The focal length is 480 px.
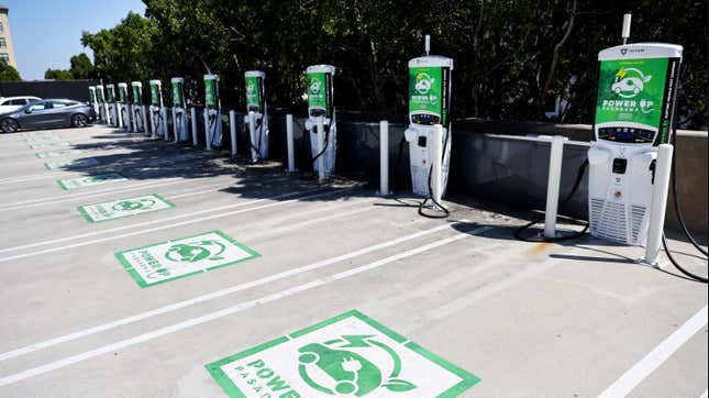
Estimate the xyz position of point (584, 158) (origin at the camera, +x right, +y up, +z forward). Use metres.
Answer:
(2.86, 0.50, 5.94)

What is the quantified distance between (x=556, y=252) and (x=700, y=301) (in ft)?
4.62

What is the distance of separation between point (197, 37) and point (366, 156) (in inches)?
313

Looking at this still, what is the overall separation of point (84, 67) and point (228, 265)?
78.7 meters

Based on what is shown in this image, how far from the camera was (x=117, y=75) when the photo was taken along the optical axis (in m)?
31.6

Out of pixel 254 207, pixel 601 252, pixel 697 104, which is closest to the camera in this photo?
pixel 601 252

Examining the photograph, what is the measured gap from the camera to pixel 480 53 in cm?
945

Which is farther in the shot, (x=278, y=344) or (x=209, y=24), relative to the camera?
(x=209, y=24)

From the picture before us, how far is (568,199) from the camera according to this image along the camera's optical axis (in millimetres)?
5938

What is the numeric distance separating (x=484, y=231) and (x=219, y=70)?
510 inches

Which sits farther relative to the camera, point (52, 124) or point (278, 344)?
point (52, 124)

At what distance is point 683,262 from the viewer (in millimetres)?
4766

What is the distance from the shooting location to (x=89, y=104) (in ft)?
77.0

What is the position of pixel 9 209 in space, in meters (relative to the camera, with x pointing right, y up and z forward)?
(-5.67, -0.17, 7.84)

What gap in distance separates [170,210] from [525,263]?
5.24 m

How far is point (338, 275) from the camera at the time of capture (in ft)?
15.5

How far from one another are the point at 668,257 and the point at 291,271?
3703 millimetres

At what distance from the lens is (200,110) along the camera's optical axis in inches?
607

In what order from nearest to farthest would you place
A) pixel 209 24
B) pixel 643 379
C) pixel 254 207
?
pixel 643 379
pixel 254 207
pixel 209 24

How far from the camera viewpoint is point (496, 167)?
7.08 meters

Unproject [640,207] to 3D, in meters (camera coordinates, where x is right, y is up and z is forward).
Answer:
(3.01, -0.09, 5.02)

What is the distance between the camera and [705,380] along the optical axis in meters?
3.00

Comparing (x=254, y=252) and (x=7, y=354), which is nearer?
(x=7, y=354)
